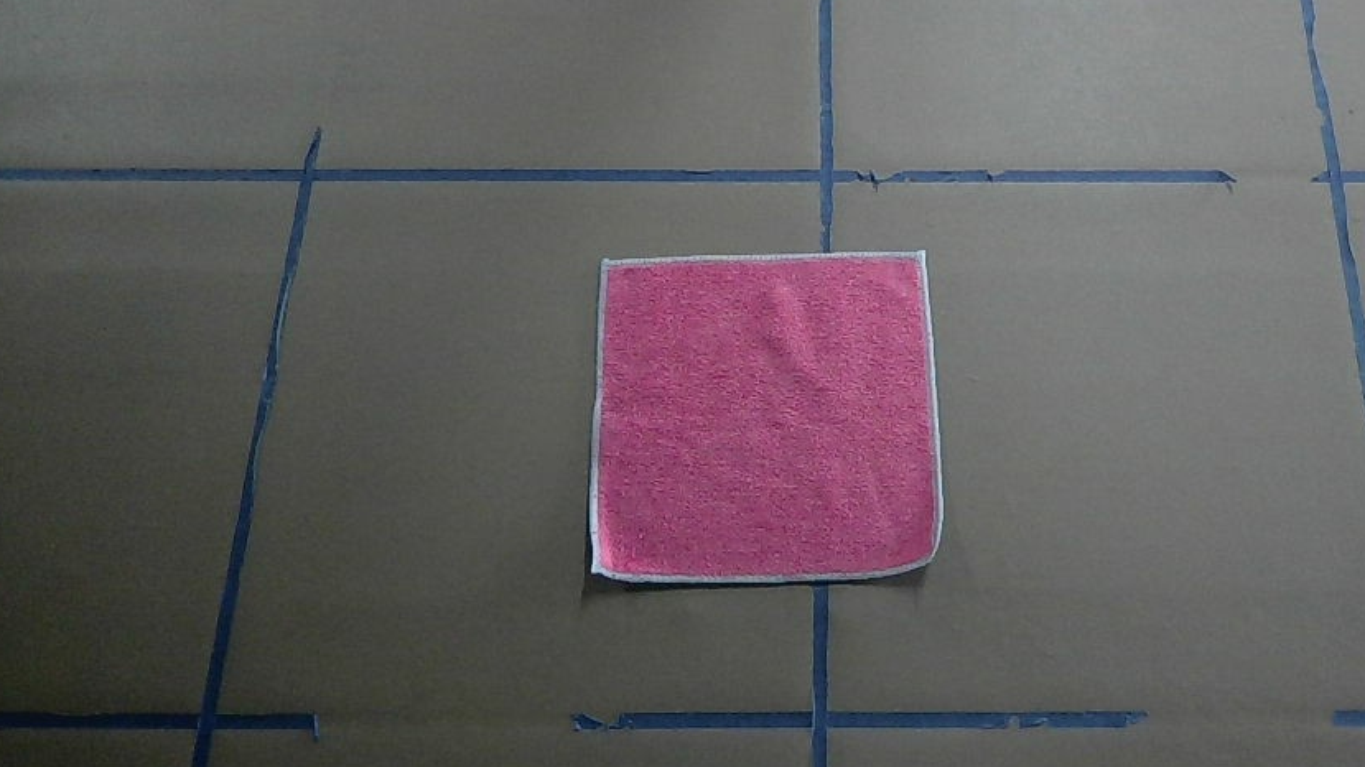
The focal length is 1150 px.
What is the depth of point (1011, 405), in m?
0.831
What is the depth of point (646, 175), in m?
0.897
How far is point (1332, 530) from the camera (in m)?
0.801
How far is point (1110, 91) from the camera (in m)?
0.926
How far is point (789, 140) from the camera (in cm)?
90.4
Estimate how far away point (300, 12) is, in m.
0.942
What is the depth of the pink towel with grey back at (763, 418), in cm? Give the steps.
Endpoints: (759, 256), (767, 580)
True size ≈ 23.9 cm
Apparent size = √((767 − 759)² + (580 − 256)²) = 324 px
Distance = focal length × true size / apparent size = 1150 × 23.9 / 324 = 84.8 cm
